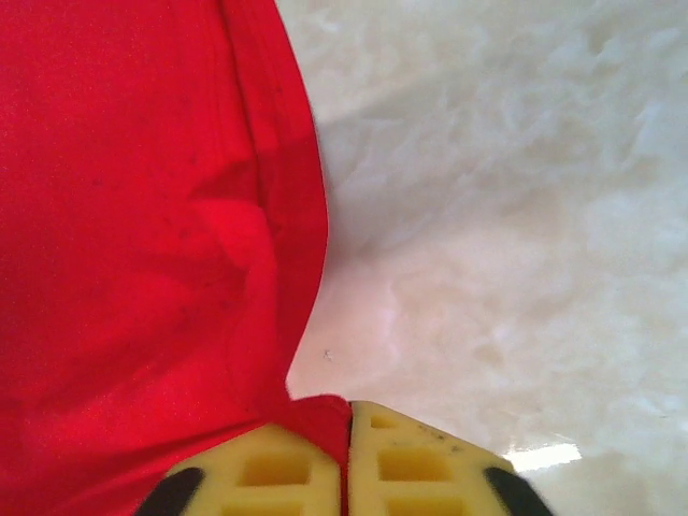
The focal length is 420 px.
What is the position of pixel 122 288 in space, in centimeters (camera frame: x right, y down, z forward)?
(-12.6, 1.5, 23.9)

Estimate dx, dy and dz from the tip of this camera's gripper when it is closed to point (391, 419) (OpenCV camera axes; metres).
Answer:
(0.008, -0.005, -0.013)

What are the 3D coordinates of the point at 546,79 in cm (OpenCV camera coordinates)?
(9.8, -8.9, 20.3)

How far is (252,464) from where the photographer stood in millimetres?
70

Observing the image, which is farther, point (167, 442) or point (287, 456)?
point (167, 442)

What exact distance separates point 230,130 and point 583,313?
0.662 ft

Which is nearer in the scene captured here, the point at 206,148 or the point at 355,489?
the point at 355,489

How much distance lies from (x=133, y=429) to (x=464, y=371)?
182 millimetres

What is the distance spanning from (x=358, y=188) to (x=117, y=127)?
0.144 meters

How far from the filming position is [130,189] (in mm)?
239

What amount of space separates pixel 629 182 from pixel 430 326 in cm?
11.5

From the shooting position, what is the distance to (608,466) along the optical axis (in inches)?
7.70

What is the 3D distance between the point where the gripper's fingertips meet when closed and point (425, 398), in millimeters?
131

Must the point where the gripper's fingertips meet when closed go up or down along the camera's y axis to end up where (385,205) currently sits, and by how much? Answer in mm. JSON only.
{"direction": "up", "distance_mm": 64}

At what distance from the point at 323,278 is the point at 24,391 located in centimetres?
18.8

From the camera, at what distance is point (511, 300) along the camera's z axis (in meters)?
0.205

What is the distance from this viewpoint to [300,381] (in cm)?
22.6

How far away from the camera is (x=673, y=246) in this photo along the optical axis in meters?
0.191

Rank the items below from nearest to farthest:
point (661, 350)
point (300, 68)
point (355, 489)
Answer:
point (355, 489), point (661, 350), point (300, 68)

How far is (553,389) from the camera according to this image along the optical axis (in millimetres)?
201

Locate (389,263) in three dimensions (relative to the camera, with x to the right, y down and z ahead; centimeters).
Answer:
(2.3, 0.1, 21.7)

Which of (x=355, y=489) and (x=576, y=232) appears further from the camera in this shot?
(x=576, y=232)

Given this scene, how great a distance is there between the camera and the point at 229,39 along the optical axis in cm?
23.0

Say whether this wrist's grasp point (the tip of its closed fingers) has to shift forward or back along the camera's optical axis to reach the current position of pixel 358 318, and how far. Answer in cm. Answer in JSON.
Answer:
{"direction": "forward", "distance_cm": 12.7}

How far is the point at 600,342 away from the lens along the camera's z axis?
0.646 feet

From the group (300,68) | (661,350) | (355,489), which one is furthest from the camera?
(300,68)

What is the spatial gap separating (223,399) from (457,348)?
0.127 metres
